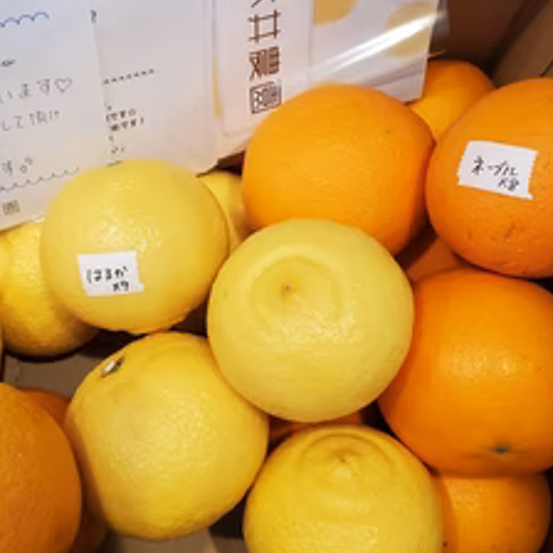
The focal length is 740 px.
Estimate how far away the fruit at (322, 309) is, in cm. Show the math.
Opposite edges: (205, 321), (414, 321)
Actual size ≈ 8.1 cm
Apparent size = 414 - 205 = 209 px
Depth = focal length * actual size / apparent size = 740 * 8.1 / 209 = 28.7 cm
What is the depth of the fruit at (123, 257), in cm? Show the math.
Opposite edges: (40, 247), (229, 247)
Actual size ≈ 7.5 cm
Apparent size = 229 - 40 = 189 px
Depth = focal length * actual size / apparent size = 740 * 7.5 / 189 = 29.4 cm
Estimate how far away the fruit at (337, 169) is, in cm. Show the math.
Opposite edges: (242, 169), (427, 169)
Actual size ≈ 8.0 cm
Apparent size = 427 - 242 = 185 px
Depth = focal length * actual size / apparent size = 740 * 8.0 / 185 = 32.0 cm
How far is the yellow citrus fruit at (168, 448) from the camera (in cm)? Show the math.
Opposite edges: (101, 362), (224, 515)
Actual size ≈ 7.7 cm
Apparent size = sqrt((224 - 101)^2 + (515 - 362)^2) = 196 px
Depth = focal length * actual size / apparent size = 740 * 7.7 / 196 = 29.1 cm
